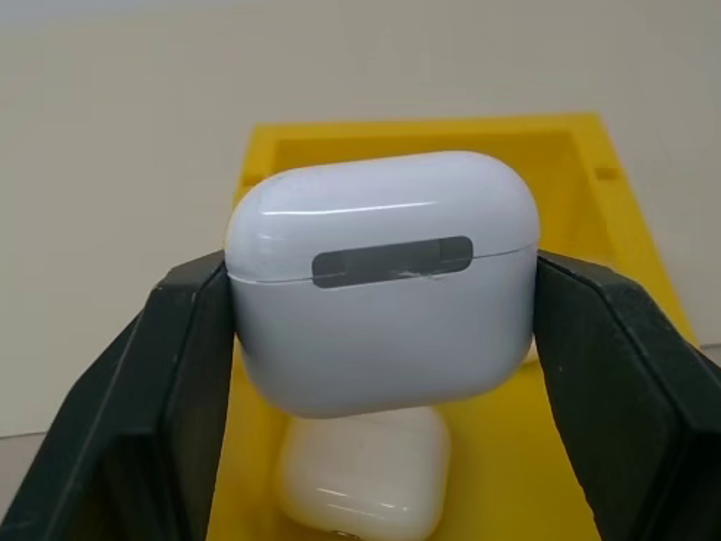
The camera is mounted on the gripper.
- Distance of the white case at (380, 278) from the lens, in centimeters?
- 8.7 centimeters
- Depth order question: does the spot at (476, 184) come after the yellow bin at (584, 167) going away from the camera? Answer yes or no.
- No
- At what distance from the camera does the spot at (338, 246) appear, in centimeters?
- 8.6 centimeters
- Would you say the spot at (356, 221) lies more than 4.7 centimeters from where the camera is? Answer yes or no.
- Yes
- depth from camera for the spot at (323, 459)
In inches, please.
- 6.2 inches
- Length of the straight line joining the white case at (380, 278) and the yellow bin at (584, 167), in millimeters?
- 109 millimeters
